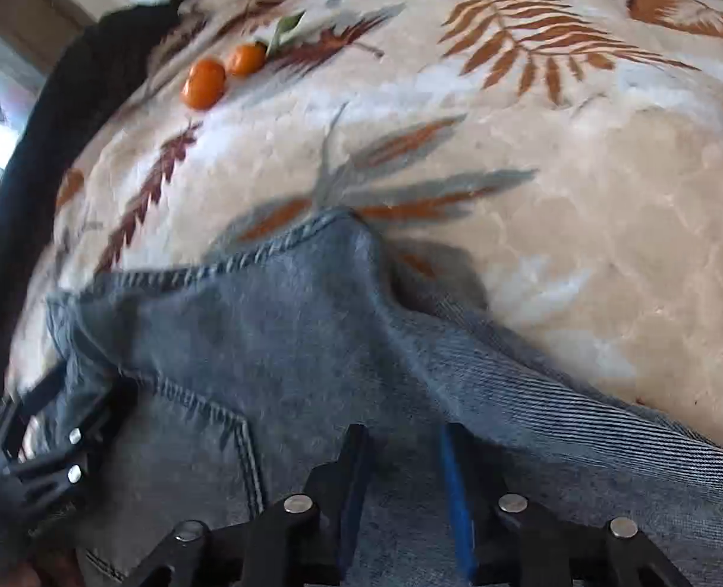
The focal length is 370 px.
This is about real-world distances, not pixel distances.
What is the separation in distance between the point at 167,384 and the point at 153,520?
65 mm

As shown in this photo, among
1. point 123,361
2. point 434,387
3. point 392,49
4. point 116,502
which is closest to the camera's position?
point 434,387

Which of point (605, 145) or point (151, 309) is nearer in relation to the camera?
point (605, 145)

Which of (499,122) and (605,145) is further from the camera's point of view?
(499,122)

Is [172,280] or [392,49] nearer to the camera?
[172,280]

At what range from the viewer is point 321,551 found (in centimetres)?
6.1

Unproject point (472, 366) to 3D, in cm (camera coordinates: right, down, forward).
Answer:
(3.0, 2.0, 9.5)

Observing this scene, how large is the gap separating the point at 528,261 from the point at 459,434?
0.214 ft

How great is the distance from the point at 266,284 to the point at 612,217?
134mm

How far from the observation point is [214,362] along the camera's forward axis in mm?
145

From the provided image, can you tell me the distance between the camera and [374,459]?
105mm

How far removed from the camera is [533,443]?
0.086 metres

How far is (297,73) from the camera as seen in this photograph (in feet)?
0.765

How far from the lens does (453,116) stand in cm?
15.9

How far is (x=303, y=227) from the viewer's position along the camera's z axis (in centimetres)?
14.3

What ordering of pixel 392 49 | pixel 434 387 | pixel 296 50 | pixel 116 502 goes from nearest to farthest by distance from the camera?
pixel 434 387 → pixel 116 502 → pixel 392 49 → pixel 296 50

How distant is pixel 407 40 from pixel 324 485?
0.254 meters

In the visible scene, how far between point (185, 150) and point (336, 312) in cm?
22.3

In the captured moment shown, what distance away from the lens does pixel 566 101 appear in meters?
0.132

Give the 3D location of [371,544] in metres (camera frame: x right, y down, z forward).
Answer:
(0.001, 0.077, 0.093)

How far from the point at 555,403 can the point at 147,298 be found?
7.19 inches

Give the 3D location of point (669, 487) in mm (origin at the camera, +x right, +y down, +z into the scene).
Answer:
(89, 54, 66)

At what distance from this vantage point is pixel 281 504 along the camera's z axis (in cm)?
7.2
